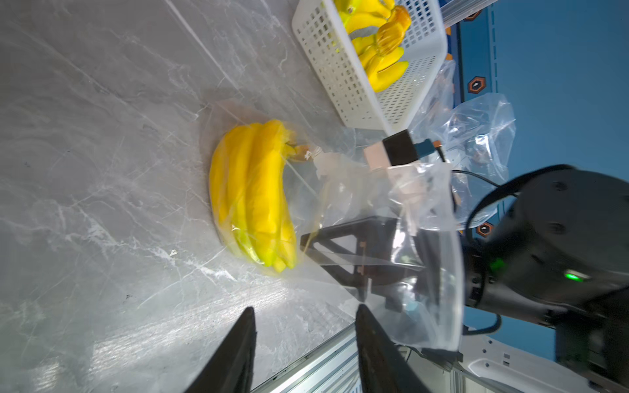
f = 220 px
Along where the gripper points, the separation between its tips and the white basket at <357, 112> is 328mm.
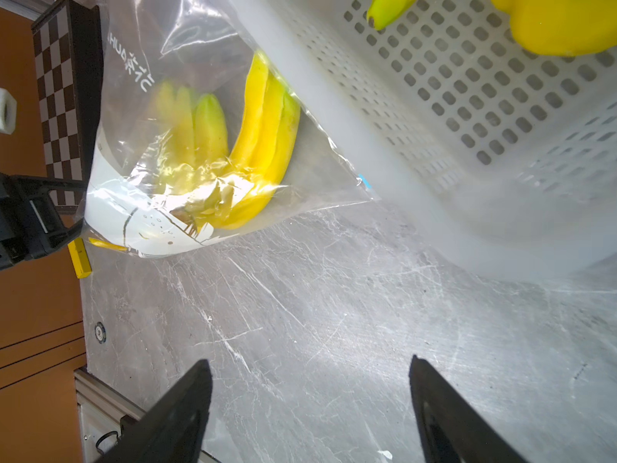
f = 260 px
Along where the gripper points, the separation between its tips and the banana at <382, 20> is 144mm.
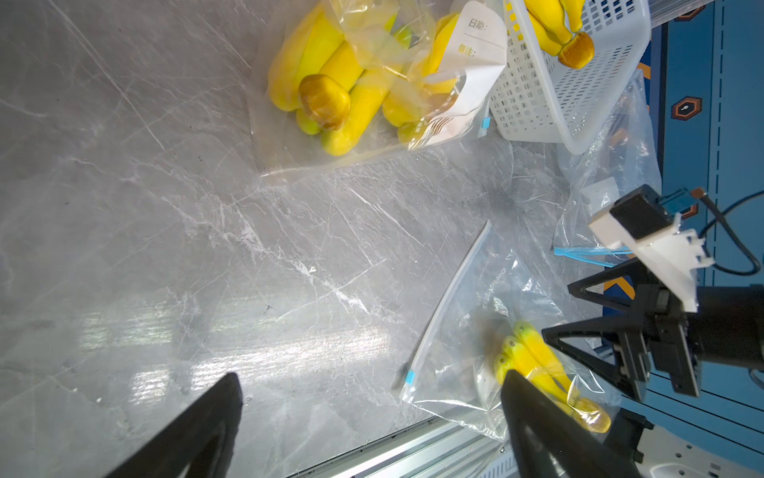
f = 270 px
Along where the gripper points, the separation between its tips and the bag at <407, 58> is 150mm.
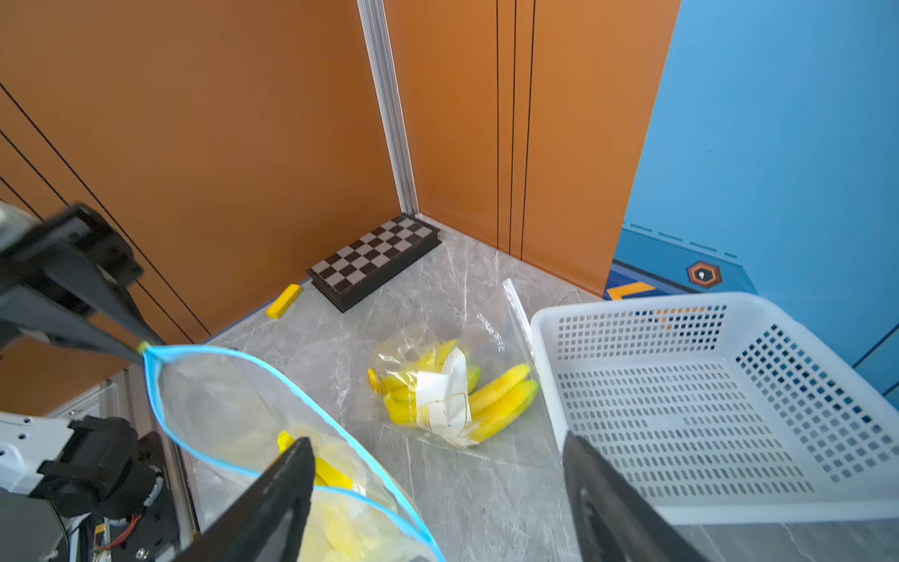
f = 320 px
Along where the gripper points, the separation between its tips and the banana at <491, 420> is 256mm.
